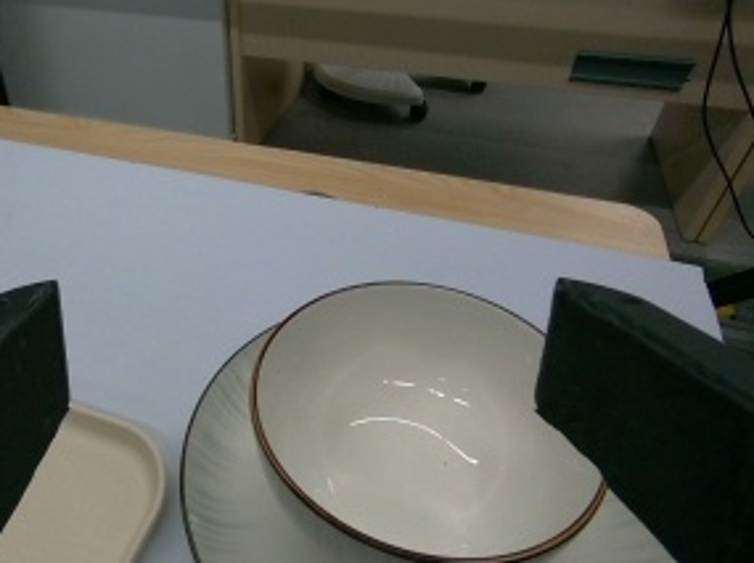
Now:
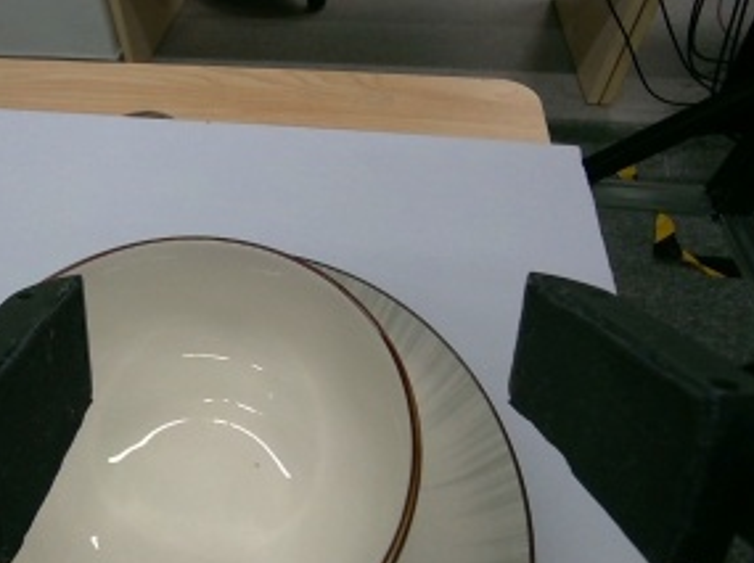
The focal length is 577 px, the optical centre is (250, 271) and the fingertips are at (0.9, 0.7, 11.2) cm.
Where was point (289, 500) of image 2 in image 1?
[475, 491]
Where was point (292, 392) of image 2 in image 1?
[478, 411]
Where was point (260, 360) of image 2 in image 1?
[454, 384]
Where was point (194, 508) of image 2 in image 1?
[398, 486]
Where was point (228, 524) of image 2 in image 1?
[425, 501]
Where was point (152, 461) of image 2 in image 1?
[363, 446]
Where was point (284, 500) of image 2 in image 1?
[471, 491]
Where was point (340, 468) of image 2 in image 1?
[521, 470]
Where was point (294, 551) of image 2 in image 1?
[482, 526]
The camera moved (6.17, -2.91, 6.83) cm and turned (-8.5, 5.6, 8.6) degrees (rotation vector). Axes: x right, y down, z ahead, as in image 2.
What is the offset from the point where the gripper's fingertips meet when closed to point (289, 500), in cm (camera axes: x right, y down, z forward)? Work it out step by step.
Same point in image 1: (475, 491)
Lens distortion: small
Corrected for the turn = (475, 491) rotated by (8.5, -5.6, -8.6) degrees = (427, 363)
Disparity in x = 427 - 289 = 138 px
Pixels from centre = 427 - 250 = 177 px
Depth = (focal length * move right - pixels from centre * move ahead) / disparity = (577 * 6.17 - 177 * 6.83) / 138 = (3560.09 - 1208.91) / 138 = 2351.18 / 138 = 17.0 cm
Right of the camera = (x - centre x) * depth / focal length = (289 - 250) * 17.0 / 577 = 1.1 cm
Down from the camera = (y - centre y) * depth / focal length = (500 - 271) * 17.0 / 577 = 6.7 cm
From the fingertips = (right, down, depth) - fingertips = (1.1, 6.7, 17.0) - (0.9, 0.7, 11.2) = (0.2, 6.0, 5.8) cm
Between the fingers? no
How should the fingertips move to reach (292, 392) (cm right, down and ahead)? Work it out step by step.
Same point in image 1: (478, 411)
Lens distortion: small
Corrected for the turn = (478, 411) rotated by (8.5, -5.6, -8.6) degrees = (422, 291)
Disparity in x = 422 - 292 = 130 px
Pixels from centre = 422 - 250 = 172 px
Depth = (focal length * move right - pixels from centre * move ahead) / disparity = (577 * 6.17 - 172 * 6.83) / 130 = (3560.09 - 1174.76) / 130 = 2385.33 / 130 = 18.3 cm
Right of the camera = (x - centre x) * depth / focal length = (292 - 250) * 18.3 / 577 = 1.3 cm
Down from the camera = (y - centre y) * depth / focal length = (392 - 271) * 18.3 / 577 = 3.8 cm
From the fingertips = (right, down, depth) - fingertips = (1.3, 3.8, 18.3) - (0.9, 0.7, 11.2) = (0.4, 3.1, 7.1) cm
Between the fingers? no
